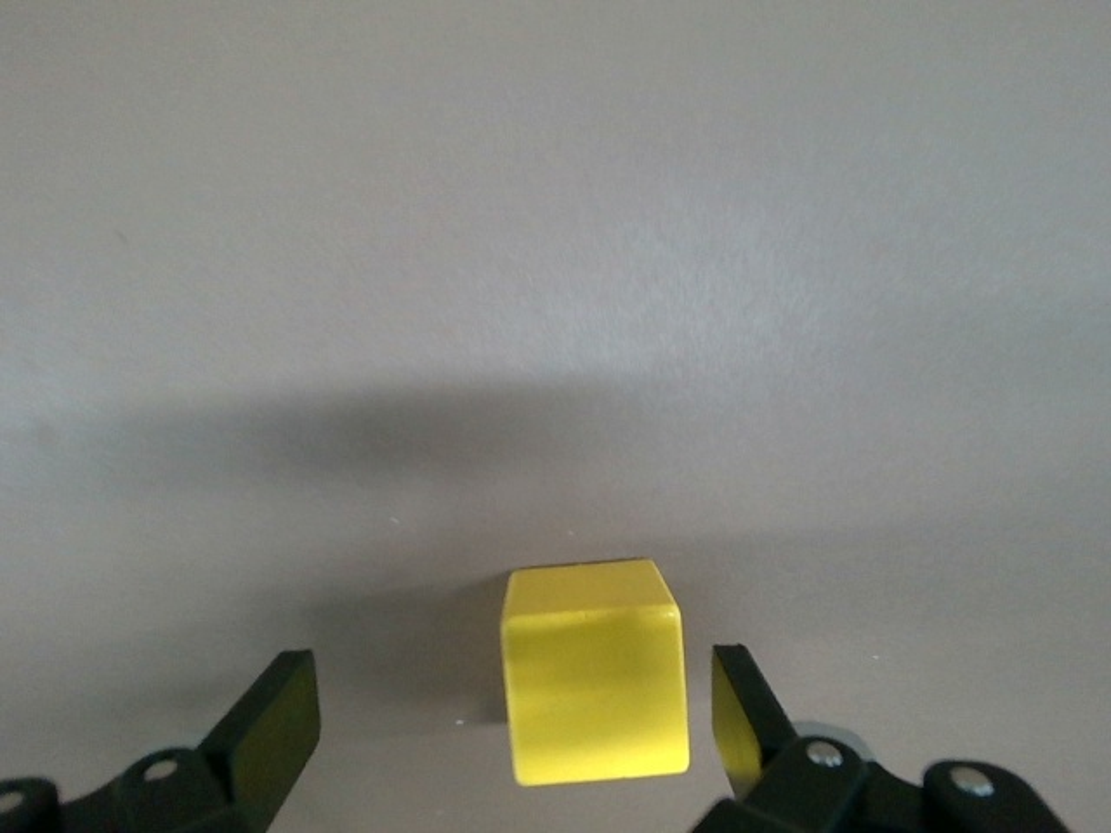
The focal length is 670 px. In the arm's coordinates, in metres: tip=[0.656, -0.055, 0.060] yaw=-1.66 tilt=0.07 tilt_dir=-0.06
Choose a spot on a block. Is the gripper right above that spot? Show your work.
Block: pixel (591, 672)
Spot straight below the gripper: (519, 635)
Offset right in the image ~ 0.020 m
Offset up in the image ~ -0.011 m
Image right, in the arm's axes = (cos(yaw), sin(yaw)) = (cos(-1.66), sin(-1.66)) = (-0.089, -0.996)
Image up, in the arm's axes = (-sin(yaw), cos(yaw)) = (0.996, -0.089)
Move = offset right * image right + offset up * image up = 0.020 * (-0.089, -0.996) + (-0.011) * (0.996, -0.089) = (-0.013, -0.019) m
New position = tip + move = (0.656, -0.055) + (-0.013, -0.019) = (0.643, -0.074) m
Distance to move = sqrt((-0.013)**2 + (-0.019)**2) = 0.023 m
Lined up (within 0.02 m)? 0.023 >= 0.02, so no
